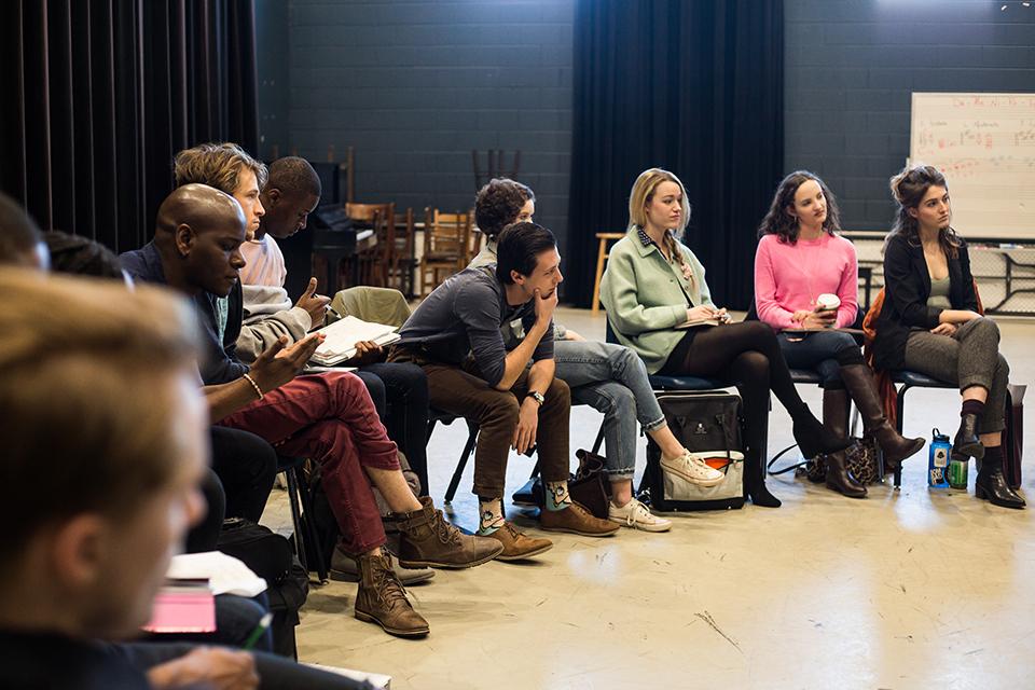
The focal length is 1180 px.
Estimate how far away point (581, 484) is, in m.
3.738
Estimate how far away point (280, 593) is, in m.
2.385
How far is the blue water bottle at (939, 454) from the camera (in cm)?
417.2
